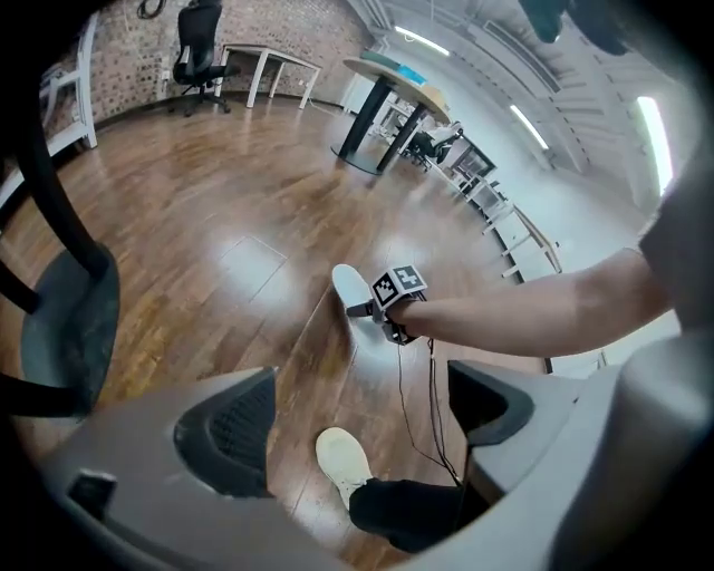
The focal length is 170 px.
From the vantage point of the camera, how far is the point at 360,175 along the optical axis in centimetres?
129.3

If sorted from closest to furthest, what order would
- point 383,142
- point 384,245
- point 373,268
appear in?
point 373,268 < point 384,245 < point 383,142

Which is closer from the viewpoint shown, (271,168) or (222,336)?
(222,336)

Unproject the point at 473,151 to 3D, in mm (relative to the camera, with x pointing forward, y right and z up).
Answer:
(4014, 3732, 4361)

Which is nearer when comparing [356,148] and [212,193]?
[212,193]

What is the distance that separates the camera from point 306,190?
836mm

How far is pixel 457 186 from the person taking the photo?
4762 mm

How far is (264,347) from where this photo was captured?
41.2cm

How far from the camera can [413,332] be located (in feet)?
1.112

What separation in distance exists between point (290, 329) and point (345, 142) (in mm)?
1621

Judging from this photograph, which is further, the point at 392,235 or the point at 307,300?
the point at 392,235

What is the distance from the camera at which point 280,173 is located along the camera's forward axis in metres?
0.811

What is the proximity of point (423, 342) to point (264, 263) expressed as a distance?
71.3 cm

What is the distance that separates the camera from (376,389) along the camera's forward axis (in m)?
0.501

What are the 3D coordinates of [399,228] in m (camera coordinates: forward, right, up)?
(1.120, 0.281, 0.390)

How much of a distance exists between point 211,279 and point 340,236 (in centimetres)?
55.4

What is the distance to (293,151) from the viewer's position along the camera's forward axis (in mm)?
1022

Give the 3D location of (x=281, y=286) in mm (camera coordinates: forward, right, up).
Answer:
(523, -255, -7)

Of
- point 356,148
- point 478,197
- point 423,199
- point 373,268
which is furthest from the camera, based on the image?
point 478,197

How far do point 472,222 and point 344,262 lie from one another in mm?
3481

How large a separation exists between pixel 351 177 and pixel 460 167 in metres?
5.788

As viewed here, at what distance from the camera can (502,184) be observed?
13.058ft

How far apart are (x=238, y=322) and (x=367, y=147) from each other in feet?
8.554
